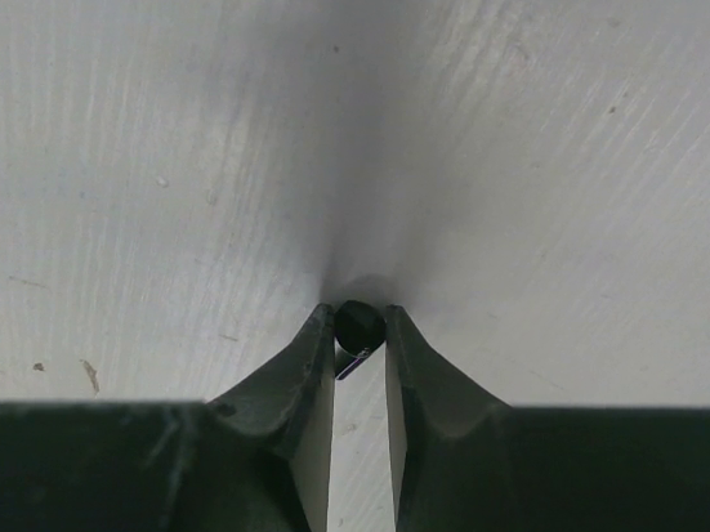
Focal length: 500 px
1. Report the depth value at the black earbud at column 361, row 322. Roughly is fine. Write numbers in words.
Fifteen centimetres
2. Report the depth value at the point at column 705, row 313. Roughly is fine. Write numbers in words.
Fifteen centimetres
3. Report the depth value at the point at column 458, row 330. Roughly is fine. Write numbers in words.
Sixteen centimetres
4. Report the depth value at the point at column 31, row 343. Roughly is fine. Write numbers in words.
Sixteen centimetres
5. Report the depth value at the point at column 38, row 351. Roughly is fine. Write numbers in words.
Sixteen centimetres
6. Report the depth value at the point at column 291, row 159. Roughly is fine. Write numbers in words.
Twelve centimetres
7. At what distance from the camera does the point at column 657, row 1 appear? Roughly is fine. Write numbers in words.
Ten centimetres
8. How far does the point at column 306, row 85 lie from the point of view of this shot? Roughly is fine. Write numbers in words.
Eleven centimetres
